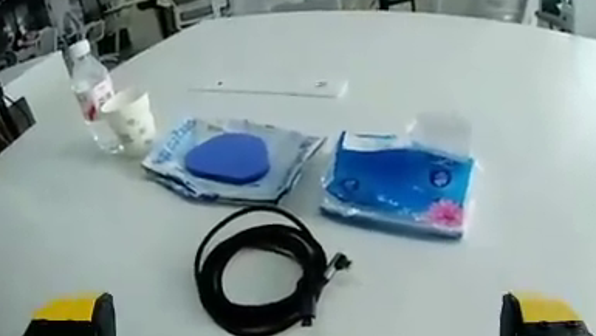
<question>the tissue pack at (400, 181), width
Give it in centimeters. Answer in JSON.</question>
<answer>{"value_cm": 8}</answer>
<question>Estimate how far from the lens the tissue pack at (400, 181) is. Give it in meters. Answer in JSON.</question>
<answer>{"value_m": 0.29}</answer>
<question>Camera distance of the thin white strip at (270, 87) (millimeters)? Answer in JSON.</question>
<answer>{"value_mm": 563}</answer>
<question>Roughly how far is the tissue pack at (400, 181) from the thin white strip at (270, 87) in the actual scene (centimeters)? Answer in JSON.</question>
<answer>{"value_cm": 34}</answer>
